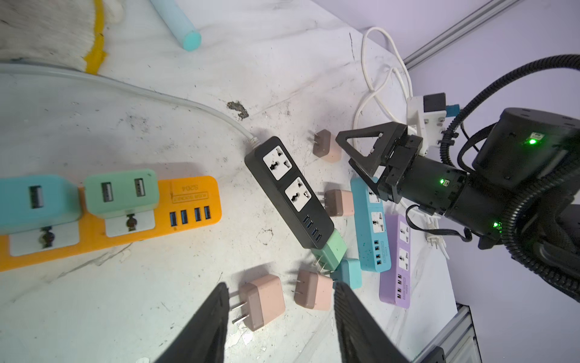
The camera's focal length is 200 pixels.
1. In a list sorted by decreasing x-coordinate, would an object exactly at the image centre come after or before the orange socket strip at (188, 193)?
Before
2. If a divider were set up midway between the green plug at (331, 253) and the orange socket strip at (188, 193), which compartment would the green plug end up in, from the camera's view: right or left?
Right
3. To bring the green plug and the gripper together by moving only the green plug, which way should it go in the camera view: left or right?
Left
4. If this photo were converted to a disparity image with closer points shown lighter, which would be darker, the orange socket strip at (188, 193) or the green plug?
The green plug
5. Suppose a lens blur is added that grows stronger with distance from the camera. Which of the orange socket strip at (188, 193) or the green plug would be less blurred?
The orange socket strip
